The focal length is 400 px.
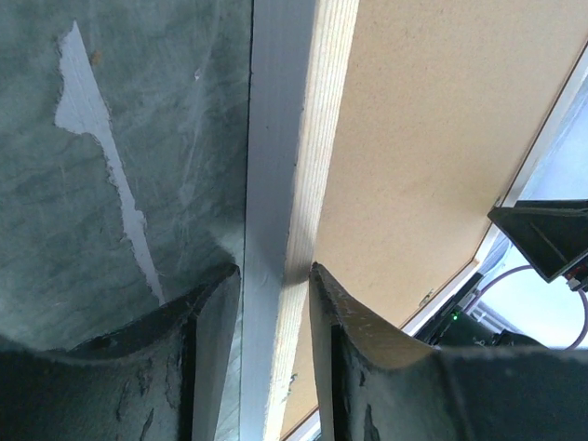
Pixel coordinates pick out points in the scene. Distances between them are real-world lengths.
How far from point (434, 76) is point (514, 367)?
6.74 inches

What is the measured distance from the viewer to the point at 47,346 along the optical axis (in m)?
0.106

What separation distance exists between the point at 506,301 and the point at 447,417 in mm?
925

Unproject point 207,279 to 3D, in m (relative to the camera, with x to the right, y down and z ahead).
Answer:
(-0.030, 0.021, 0.140)

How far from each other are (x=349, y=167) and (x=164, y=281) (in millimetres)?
86

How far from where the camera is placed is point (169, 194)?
0.109 metres

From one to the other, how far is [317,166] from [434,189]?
16.0 centimetres

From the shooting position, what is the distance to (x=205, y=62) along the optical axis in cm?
9.6

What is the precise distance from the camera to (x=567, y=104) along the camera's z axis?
0.369 metres

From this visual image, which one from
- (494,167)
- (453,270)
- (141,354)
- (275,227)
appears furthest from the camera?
(453,270)

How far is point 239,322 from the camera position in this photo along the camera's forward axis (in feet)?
0.561

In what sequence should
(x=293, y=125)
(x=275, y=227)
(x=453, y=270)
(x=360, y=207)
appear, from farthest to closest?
(x=453, y=270), (x=360, y=207), (x=275, y=227), (x=293, y=125)

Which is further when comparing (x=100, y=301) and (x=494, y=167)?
(x=494, y=167)

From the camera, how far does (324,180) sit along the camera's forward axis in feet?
0.417

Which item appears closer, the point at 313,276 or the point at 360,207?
the point at 313,276

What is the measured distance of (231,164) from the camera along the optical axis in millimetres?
120

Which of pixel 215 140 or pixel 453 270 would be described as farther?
pixel 453 270

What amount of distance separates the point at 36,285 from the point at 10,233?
0.017 meters

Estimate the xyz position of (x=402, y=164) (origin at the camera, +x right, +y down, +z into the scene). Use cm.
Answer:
(5.4, -2.8, 20.3)

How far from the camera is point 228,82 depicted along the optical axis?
0.339 ft

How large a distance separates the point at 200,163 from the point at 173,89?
0.023m

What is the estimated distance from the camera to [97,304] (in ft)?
0.365

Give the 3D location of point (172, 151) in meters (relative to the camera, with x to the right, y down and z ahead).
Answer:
(-0.031, -0.018, 0.102)
